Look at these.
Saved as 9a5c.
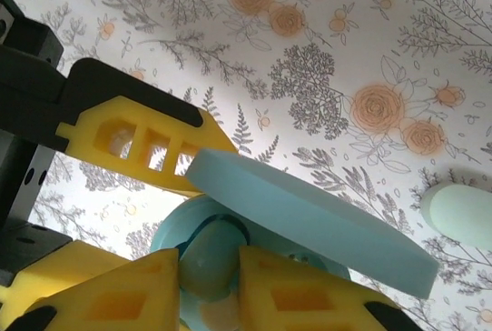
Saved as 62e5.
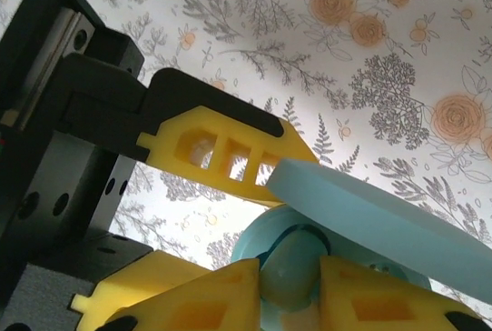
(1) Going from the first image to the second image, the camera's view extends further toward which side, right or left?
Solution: Left.
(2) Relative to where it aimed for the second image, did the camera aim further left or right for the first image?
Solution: Right.
